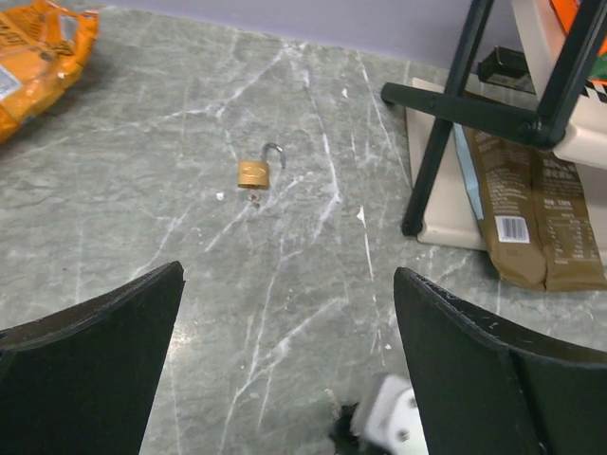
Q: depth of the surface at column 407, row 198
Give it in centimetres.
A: approximately 50.5 centimetres
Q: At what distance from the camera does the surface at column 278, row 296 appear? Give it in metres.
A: approximately 0.406 metres
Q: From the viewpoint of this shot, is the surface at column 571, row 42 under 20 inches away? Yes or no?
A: yes
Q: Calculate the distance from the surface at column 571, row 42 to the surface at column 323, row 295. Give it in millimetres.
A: approximately 314 millimetres
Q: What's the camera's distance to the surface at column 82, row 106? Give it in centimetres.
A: approximately 42.2 centimetres
